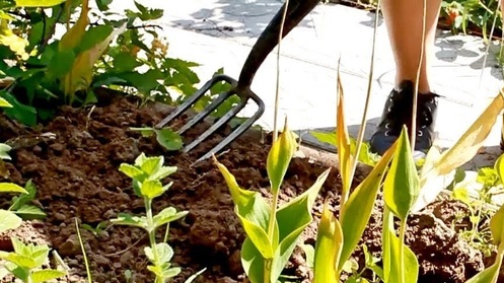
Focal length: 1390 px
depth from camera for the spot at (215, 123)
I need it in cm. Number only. 251
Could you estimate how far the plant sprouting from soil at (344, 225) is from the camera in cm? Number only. 184
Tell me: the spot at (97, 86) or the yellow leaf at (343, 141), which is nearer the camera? yellow leaf at (343, 141)
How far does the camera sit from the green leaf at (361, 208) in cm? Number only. 183
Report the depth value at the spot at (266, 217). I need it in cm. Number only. 189
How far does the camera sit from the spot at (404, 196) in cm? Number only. 177
